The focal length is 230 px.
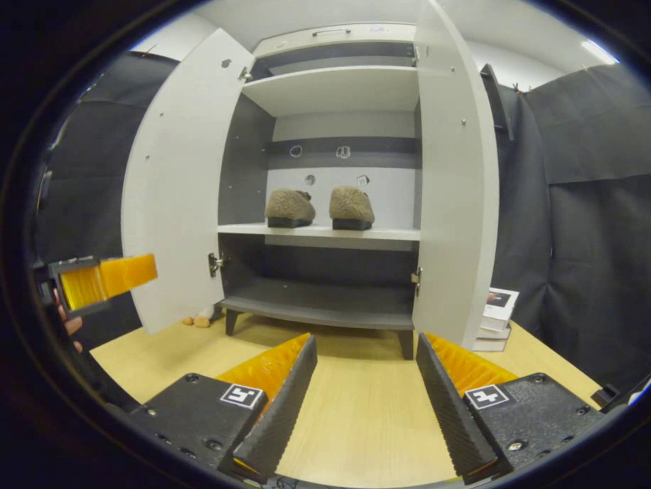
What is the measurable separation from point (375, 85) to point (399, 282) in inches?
25.27

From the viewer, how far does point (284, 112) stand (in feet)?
2.158

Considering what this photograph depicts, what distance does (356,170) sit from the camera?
659 mm

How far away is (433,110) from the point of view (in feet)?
0.860

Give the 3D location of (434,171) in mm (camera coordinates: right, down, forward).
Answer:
(152, -121, 284)

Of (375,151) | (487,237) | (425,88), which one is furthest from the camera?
(375,151)

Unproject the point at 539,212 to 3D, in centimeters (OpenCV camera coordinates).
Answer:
(98.1, -17.9, 69.9)

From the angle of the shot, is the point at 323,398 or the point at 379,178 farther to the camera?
the point at 379,178

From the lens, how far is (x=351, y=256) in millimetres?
671

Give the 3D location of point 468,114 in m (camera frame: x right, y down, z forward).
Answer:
(0.124, -0.138, 0.146)

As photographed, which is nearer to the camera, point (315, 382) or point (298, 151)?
point (315, 382)

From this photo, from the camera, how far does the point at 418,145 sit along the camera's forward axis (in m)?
0.535

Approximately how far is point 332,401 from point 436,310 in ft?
0.846

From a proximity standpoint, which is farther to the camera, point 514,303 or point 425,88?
point 514,303

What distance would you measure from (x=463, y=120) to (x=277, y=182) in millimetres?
654

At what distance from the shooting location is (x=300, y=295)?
1.811ft

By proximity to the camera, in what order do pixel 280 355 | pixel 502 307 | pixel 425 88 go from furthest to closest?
pixel 502 307
pixel 425 88
pixel 280 355

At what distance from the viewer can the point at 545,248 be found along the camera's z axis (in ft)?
2.310

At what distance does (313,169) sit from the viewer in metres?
0.696

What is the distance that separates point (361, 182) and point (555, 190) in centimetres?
93.4

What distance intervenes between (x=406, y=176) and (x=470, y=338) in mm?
581

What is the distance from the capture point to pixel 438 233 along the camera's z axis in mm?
263

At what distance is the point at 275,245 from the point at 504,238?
94.9 centimetres
